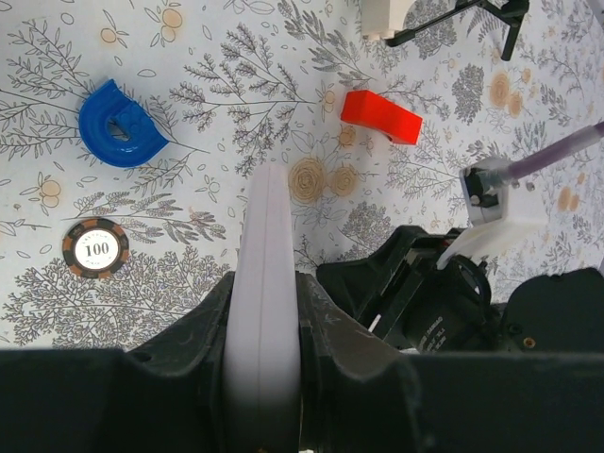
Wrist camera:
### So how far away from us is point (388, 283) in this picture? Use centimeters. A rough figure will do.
28 centimeters

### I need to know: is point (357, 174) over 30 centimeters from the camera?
yes

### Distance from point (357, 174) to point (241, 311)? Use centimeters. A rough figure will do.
30 centimeters

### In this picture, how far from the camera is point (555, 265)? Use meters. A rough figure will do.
0.68 meters

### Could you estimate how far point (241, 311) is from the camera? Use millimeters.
92 millimeters

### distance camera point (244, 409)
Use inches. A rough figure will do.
3 inches

